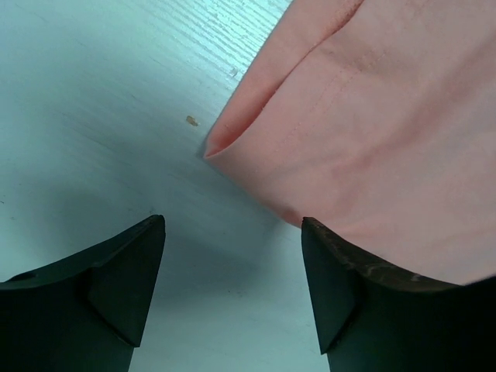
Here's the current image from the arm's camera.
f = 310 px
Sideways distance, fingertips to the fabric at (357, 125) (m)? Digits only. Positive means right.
+0.065
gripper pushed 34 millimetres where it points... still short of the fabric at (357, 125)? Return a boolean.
true
